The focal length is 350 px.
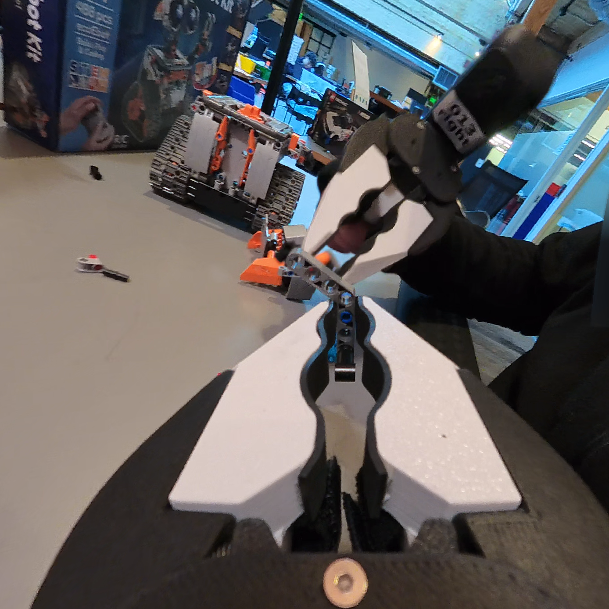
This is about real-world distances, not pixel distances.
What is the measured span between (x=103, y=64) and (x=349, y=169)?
33.9 centimetres

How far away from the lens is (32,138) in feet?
1.40

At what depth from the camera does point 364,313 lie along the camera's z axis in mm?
120

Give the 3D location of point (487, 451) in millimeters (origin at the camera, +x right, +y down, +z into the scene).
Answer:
(38, 30, 65)

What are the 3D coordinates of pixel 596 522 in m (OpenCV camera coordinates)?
(0.050, 0.037, 0.051)

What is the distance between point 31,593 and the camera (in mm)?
126

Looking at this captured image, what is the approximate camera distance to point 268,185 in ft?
1.35

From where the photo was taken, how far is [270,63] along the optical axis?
4932mm

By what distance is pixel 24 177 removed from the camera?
359 millimetres

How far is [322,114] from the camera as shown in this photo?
2069 millimetres

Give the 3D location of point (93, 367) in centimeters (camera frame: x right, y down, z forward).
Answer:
(-11.6, 3.7, 21.3)

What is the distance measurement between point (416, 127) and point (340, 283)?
189 mm

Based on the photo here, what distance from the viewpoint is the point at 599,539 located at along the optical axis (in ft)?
0.16

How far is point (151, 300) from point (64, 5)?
0.931ft

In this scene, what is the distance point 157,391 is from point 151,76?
43.5cm

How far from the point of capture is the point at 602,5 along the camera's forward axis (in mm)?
3372

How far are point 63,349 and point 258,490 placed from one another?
198mm
